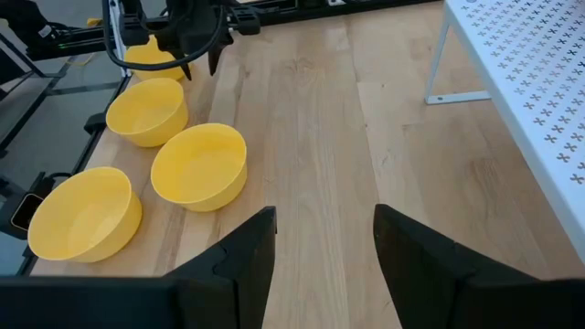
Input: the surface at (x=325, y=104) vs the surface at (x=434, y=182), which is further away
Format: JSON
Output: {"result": "surface at (x=325, y=104)"}
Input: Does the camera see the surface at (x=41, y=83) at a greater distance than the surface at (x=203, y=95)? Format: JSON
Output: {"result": true}
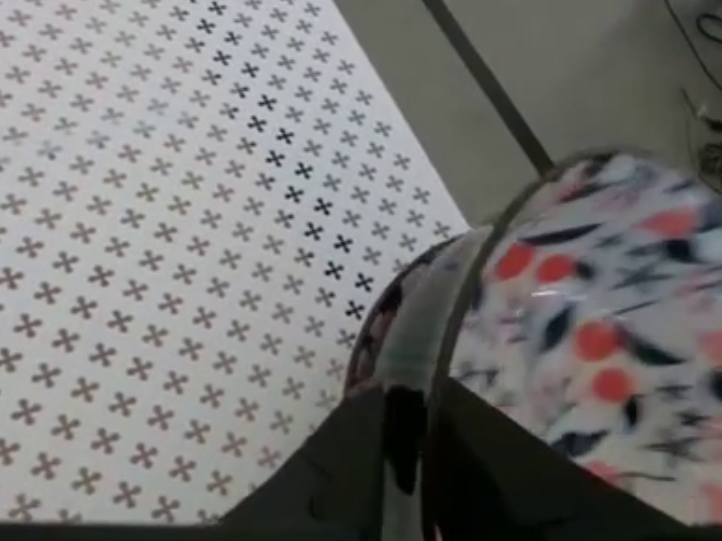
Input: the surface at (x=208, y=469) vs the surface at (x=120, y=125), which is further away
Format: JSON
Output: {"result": "surface at (x=120, y=125)"}
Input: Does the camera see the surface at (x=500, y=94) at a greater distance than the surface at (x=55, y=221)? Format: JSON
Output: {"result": true}
